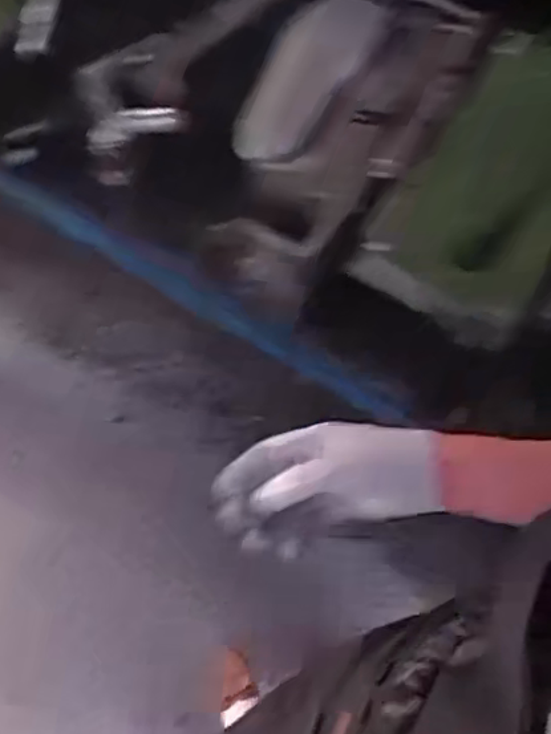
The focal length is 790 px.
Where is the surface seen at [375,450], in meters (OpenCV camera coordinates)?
(0.070, 0.059, 0.553)

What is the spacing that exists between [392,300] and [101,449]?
87.2cm

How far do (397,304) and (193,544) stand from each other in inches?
32.03

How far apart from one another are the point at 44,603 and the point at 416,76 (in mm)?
1073

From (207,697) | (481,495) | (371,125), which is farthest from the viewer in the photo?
(207,697)

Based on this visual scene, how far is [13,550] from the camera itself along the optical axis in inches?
55.66

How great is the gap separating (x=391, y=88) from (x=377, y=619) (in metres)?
0.934

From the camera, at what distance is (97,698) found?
1.342m

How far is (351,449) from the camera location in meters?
0.559

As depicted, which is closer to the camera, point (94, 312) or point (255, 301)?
point (255, 301)

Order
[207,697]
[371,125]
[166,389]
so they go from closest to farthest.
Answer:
[371,125] < [207,697] < [166,389]

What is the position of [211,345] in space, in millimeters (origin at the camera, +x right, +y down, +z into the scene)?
(-121, -40, 1493)

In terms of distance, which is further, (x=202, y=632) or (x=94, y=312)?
(x=94, y=312)

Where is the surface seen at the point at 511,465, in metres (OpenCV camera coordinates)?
(0.162, 0.067, 0.542)

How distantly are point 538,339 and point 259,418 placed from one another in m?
0.716

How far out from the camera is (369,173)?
778mm

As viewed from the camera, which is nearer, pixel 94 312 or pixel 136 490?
pixel 136 490

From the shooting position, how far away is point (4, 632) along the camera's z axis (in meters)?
1.368

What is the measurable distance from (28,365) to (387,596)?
0.809 metres

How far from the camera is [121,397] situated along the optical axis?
152.9cm

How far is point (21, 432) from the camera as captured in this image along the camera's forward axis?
1488 mm

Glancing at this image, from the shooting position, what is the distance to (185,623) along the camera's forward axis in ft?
4.588

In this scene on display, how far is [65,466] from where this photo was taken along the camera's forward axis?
4.859 ft
